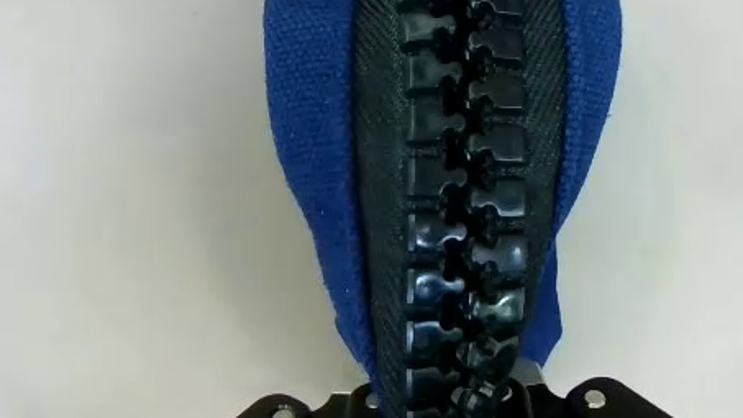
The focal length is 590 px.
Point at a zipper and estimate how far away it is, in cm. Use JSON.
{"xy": [461, 4], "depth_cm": 7.8}
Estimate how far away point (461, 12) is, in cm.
7.7
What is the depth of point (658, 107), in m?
0.187
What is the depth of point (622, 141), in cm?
19.1
